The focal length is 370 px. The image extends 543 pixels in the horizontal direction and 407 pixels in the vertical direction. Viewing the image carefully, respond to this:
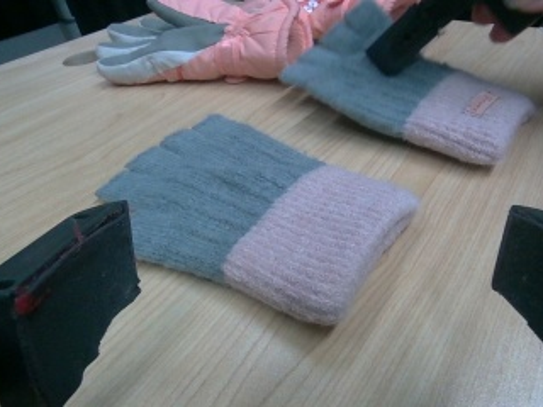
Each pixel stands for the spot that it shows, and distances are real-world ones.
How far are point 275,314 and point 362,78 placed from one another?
170mm

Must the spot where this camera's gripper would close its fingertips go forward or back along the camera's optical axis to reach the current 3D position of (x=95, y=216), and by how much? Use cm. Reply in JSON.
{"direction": "back", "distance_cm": 3.0}

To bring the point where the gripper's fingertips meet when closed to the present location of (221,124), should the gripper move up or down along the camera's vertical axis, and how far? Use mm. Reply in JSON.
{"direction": "up", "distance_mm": 59}

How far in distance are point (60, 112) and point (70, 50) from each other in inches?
7.37

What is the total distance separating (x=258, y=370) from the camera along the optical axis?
128mm

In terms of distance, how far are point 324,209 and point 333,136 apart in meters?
0.093

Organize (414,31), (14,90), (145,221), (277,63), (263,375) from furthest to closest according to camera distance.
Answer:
(14,90) > (277,63) > (414,31) > (145,221) > (263,375)

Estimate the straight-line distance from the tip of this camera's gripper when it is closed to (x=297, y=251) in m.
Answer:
0.032

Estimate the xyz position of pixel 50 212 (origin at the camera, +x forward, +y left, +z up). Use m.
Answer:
(0.209, 0.124, -0.005)

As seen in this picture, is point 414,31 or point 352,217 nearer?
point 352,217

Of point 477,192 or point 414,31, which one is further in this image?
point 414,31

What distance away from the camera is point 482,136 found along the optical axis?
195mm

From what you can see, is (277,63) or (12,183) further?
(277,63)

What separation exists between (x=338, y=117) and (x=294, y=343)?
0.168 metres

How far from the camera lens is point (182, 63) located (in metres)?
0.308

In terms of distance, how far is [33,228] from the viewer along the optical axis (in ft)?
0.656

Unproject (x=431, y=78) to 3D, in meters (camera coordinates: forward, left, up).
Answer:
(0.234, -0.103, 0.080)

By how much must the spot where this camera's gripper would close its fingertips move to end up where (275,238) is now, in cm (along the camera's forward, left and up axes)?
(3.8, 1.0, -0.7)

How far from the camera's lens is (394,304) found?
141 mm

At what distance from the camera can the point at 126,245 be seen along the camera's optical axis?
0.296 feet

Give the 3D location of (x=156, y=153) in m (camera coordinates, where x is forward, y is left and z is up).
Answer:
(0.225, 0.069, 0.030)

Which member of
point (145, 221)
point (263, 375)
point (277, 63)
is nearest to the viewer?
point (263, 375)

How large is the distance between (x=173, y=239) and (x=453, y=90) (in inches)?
7.40

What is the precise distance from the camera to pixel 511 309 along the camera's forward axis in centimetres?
13.4

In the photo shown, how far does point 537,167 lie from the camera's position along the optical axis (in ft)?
0.634

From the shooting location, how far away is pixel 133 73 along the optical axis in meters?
0.323

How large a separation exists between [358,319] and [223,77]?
0.807ft
